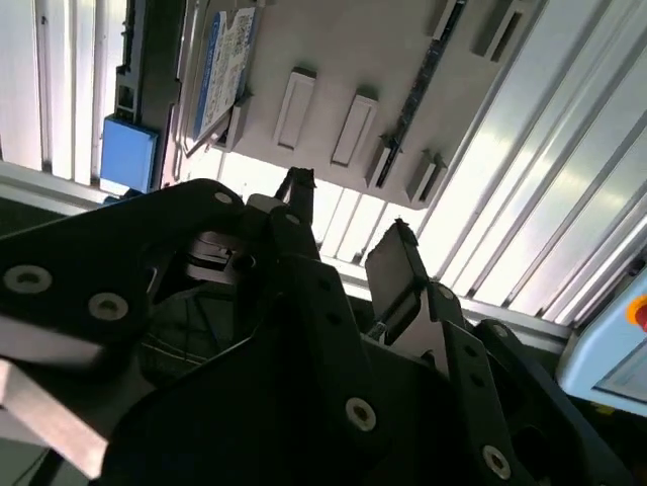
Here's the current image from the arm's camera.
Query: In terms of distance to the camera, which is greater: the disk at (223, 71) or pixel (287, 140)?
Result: Pixel (287, 140)
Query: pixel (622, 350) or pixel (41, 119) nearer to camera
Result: Pixel (41, 119)
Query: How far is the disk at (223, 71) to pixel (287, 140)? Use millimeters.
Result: 95 mm
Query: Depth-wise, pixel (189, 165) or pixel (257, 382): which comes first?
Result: Pixel (257, 382)
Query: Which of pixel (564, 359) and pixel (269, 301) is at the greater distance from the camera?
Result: Pixel (564, 359)
